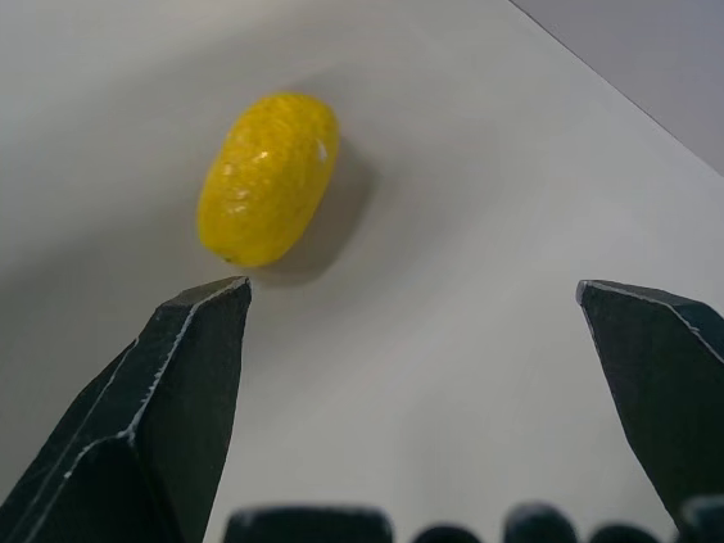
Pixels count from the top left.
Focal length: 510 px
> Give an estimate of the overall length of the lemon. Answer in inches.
2.9 in
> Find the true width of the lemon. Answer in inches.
1.7 in
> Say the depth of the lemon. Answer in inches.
7.4 in
